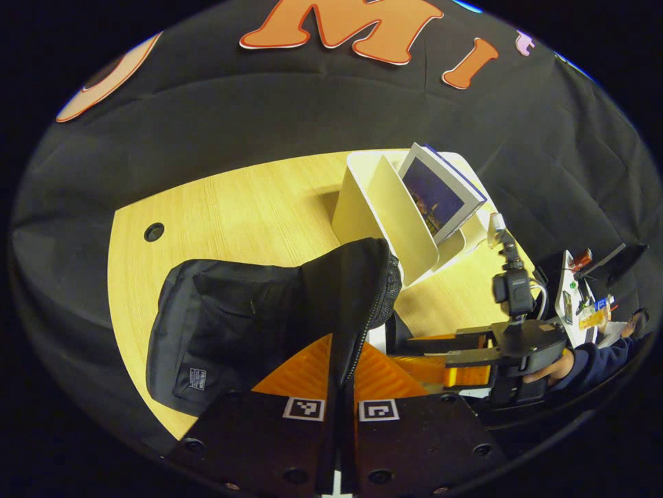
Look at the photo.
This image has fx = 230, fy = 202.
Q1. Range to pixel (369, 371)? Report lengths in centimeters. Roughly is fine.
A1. 9 cm.

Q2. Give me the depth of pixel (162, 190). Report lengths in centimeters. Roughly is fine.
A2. 43 cm from the camera.

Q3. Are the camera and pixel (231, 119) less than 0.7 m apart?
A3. yes

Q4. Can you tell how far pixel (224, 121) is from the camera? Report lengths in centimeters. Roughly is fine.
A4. Approximately 34 cm.

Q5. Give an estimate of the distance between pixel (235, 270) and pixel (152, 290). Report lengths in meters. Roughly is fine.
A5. Roughly 0.21 m.

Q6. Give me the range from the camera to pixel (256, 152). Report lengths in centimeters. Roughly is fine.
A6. Looks like 48 cm.

